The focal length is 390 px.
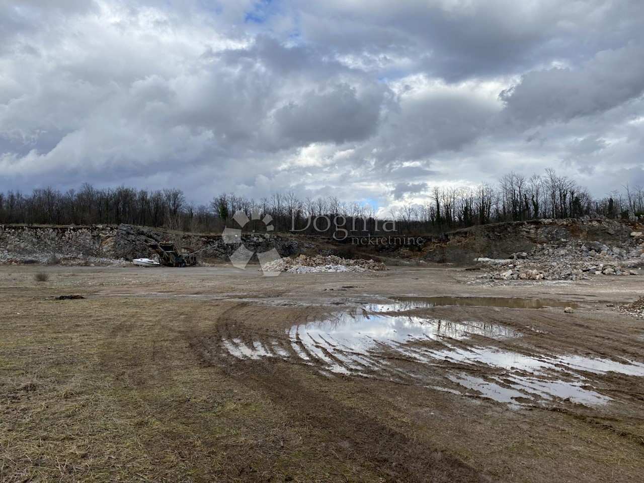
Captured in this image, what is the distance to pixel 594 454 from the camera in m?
3.72

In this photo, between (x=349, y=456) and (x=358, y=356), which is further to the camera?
(x=358, y=356)

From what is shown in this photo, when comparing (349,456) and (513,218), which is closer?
(349,456)

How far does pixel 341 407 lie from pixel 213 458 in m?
1.76

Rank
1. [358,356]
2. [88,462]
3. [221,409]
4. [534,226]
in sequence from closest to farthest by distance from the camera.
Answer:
[88,462]
[221,409]
[358,356]
[534,226]

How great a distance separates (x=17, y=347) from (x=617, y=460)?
889 cm

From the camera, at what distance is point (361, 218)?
7688cm

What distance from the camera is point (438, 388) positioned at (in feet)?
18.4

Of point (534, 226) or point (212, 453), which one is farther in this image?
point (534, 226)

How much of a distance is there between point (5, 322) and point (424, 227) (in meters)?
71.7

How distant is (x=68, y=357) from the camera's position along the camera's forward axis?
6.54 meters

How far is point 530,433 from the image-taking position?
4.17m

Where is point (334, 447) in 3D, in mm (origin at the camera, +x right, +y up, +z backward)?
(124, -1997, -3820)

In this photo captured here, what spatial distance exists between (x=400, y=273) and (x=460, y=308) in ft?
65.3

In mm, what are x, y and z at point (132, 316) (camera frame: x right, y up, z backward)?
(-5179, -2043, -10773)

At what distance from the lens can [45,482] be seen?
121 inches

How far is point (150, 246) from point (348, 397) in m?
41.2

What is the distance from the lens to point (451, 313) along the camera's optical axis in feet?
40.7

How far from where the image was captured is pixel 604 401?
16.8 feet

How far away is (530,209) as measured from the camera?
7012cm

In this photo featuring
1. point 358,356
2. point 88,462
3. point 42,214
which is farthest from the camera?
point 42,214

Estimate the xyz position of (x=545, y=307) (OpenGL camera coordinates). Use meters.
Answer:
(7.84, -2.31, -13.85)

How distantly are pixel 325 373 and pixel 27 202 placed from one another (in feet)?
284
